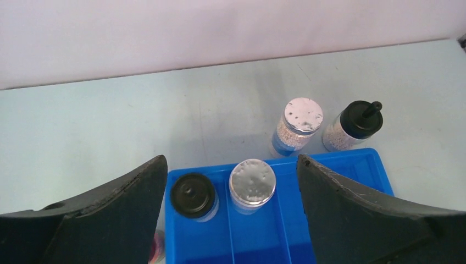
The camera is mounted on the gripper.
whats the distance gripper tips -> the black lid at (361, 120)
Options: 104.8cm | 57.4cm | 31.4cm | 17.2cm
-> 31.4cm
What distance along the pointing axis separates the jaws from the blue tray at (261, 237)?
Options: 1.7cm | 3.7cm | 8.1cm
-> 3.7cm
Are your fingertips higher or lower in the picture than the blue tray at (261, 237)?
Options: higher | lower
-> higher
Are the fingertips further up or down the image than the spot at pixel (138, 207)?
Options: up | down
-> up
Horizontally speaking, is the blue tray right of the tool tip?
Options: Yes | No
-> Yes
